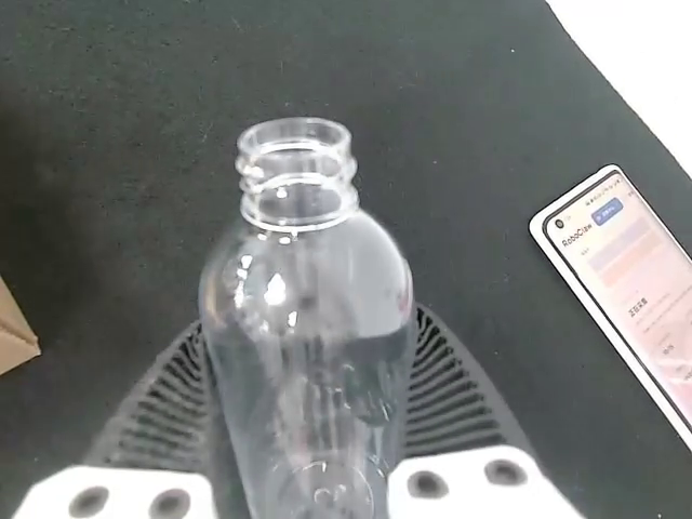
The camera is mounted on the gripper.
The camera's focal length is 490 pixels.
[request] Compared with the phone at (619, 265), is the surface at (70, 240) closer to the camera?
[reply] Yes
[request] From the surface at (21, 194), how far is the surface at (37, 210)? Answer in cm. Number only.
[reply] 1.0
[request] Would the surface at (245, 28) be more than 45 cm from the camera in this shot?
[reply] No
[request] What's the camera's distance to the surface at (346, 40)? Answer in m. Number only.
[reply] 0.263
